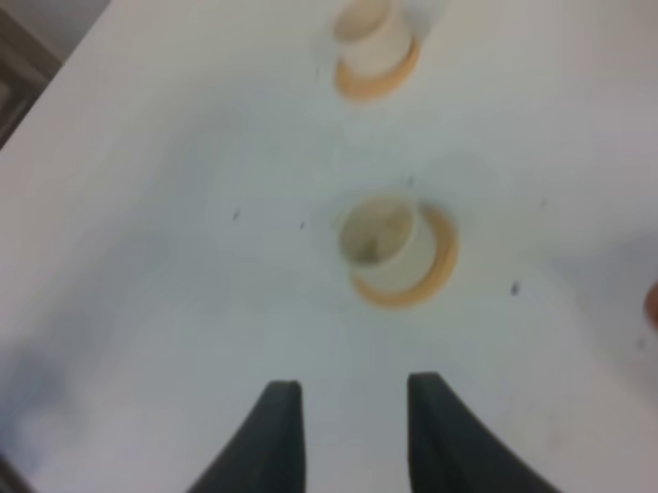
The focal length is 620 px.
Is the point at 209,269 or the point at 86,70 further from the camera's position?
the point at 86,70

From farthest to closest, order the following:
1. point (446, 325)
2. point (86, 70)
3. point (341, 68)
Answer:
point (86, 70), point (341, 68), point (446, 325)

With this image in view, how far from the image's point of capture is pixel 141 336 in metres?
0.47

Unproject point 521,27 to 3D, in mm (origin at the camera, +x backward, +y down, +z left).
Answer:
(-452, -162, -141)

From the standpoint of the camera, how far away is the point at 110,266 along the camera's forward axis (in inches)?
20.51

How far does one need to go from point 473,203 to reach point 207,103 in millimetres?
289

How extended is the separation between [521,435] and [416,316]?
0.09 metres

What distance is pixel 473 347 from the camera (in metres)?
0.36

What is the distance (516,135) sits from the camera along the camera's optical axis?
0.41 metres

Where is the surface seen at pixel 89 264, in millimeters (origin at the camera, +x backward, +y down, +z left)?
(-533, 12, 202)

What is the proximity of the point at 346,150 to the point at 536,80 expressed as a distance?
5.54 inches

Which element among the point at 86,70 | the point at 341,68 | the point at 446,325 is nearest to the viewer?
the point at 446,325

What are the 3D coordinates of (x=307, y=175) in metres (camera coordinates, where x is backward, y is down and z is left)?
(-0.477, -0.058, 0.014)

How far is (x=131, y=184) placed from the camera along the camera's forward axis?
22.23 inches

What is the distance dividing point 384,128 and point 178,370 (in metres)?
0.23

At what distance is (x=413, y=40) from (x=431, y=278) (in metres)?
0.21

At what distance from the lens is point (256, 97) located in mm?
549

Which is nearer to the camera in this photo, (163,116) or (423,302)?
(423,302)

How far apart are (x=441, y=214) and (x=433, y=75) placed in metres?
0.12

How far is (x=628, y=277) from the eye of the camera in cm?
33.9

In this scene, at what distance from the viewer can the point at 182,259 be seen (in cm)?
49.0

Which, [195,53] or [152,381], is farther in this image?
[195,53]

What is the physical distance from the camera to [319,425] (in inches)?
14.68
